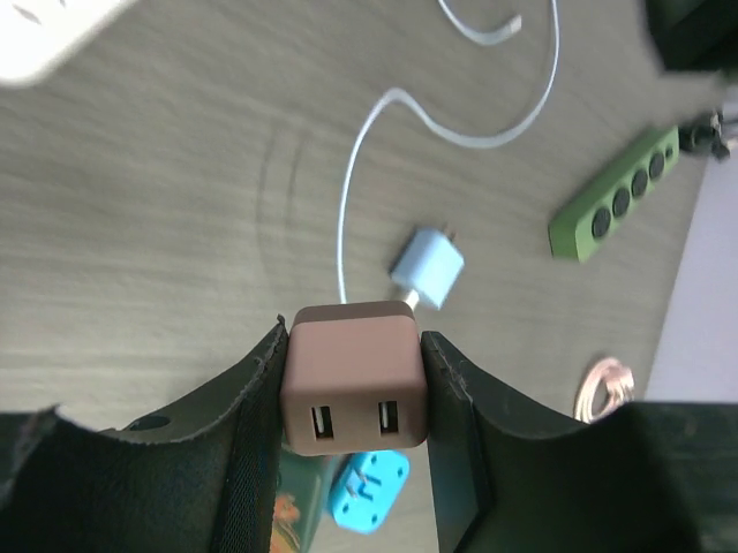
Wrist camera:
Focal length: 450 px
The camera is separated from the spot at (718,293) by 72.3 centimetres.
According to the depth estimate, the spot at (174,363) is 24.8 centimetres from the camera.
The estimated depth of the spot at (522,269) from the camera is 44.3 centimetres.
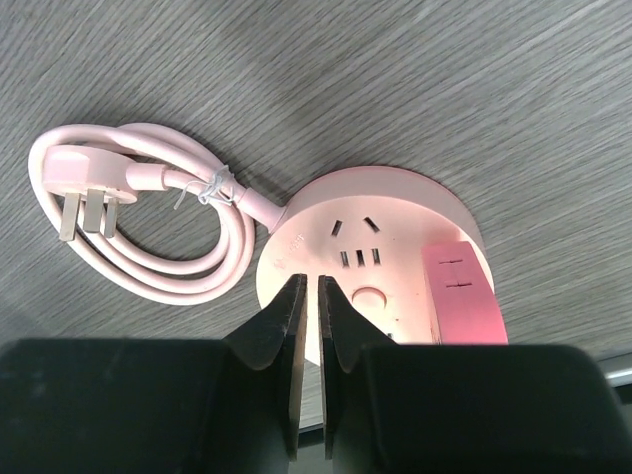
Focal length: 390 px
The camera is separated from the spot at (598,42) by 12.9 centimetres.
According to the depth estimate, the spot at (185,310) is 23.4 centimetres from the camera.
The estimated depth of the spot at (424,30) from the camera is 13.6 centimetres.
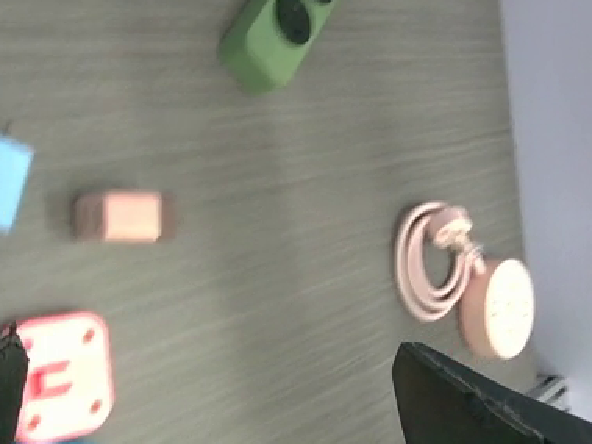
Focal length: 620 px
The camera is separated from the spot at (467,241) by 59.8 centimetres.
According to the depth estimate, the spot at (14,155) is 29.0 centimetres from the camera.
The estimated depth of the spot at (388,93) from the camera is 55.8 centimetres.
